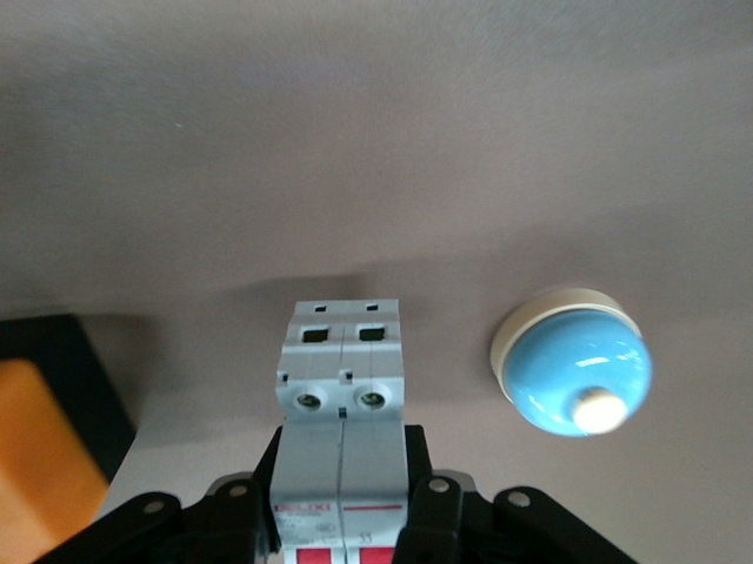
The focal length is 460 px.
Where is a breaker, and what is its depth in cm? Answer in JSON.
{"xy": [338, 492], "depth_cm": 11.6}
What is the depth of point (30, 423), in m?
0.166
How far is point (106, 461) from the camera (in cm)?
20.5
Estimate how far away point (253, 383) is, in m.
0.215
